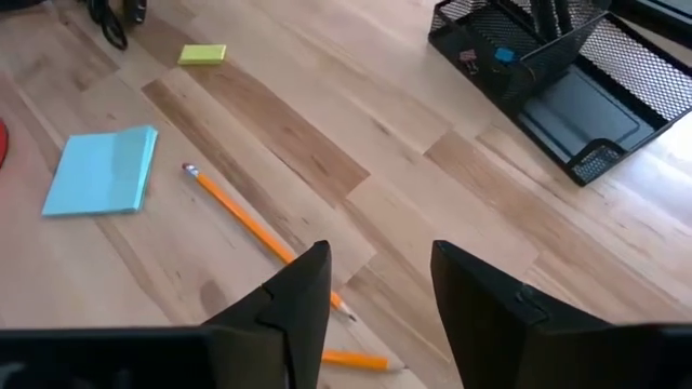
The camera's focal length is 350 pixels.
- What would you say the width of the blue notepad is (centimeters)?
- It measures about 8.0 cm.
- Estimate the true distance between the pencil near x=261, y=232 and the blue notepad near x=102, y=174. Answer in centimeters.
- 15.1 cm or so.
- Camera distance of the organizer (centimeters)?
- Approximately 31.8 cm.
